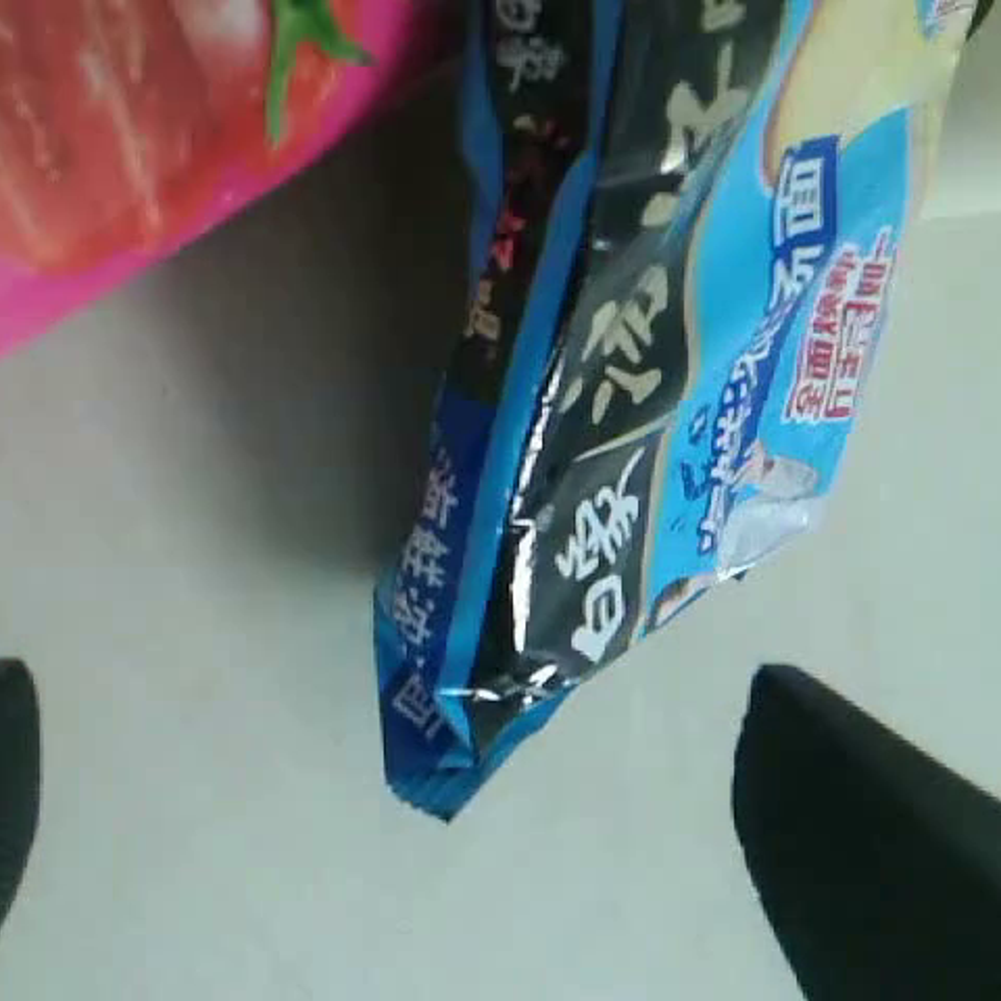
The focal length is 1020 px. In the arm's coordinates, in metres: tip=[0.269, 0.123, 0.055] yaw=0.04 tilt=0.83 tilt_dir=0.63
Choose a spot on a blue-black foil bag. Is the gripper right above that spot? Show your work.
Blue-black foil bag: pixel (643, 418)
Where the gripper would land: (129, 668)
Error right in the picture ~ 0.059 m
Error up in the picture ~ 0.042 m
Picture right, in the arm's axes = (cos(yaw), sin(yaw)) = (cos(0.04), sin(0.04)) = (0.999, 0.040)
Picture up, in the arm's axes = (-sin(yaw), cos(yaw)) = (-0.040, 0.999)
Move = error right * picture right + error up * picture up = 0.059 * (0.999, 0.040) + 0.042 * (-0.040, 0.999) = (0.057, 0.044) m
Target = tip + move = (0.269, 0.123) + (0.057, 0.044) = (0.326, 0.167) m
Length of the move = sqrt(0.057**2 + 0.044**2) = 0.072 m
Lined up (within 0.02 m)? 0.072 >= 0.02, so no
